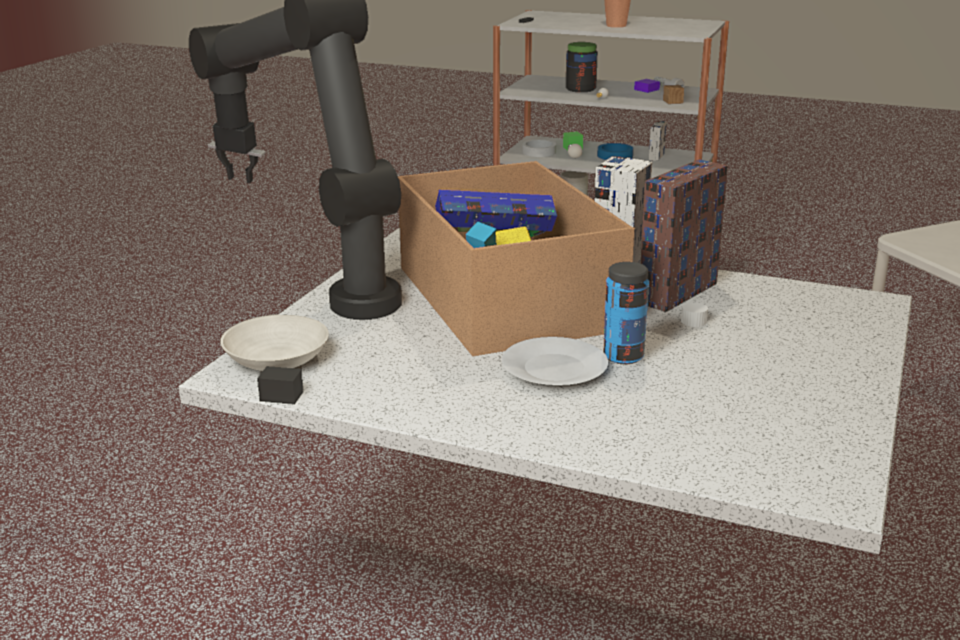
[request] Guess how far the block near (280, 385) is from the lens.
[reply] 1.49m
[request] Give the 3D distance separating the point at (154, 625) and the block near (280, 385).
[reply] 0.84m
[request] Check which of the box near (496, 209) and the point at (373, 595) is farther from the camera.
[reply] the point at (373, 595)
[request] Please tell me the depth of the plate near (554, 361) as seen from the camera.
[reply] 1.61m
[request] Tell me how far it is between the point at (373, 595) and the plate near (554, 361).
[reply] 0.80m
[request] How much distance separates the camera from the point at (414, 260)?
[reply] 1.86m
